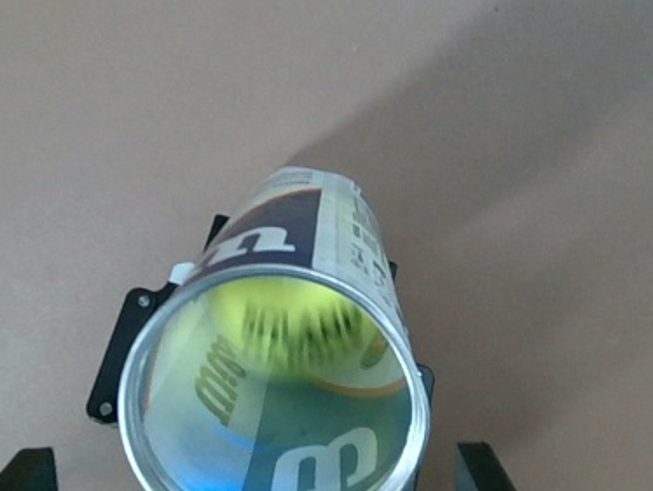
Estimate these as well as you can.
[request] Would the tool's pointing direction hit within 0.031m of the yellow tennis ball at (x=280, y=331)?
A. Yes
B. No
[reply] A
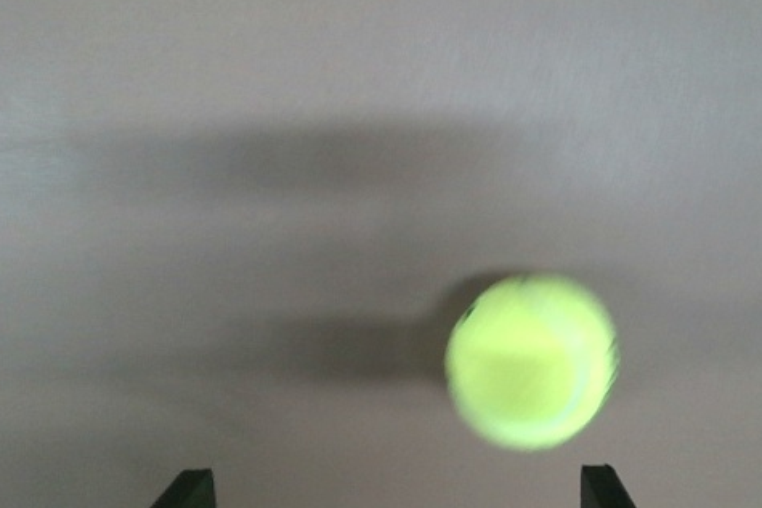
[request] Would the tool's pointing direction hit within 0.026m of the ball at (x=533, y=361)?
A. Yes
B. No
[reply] B
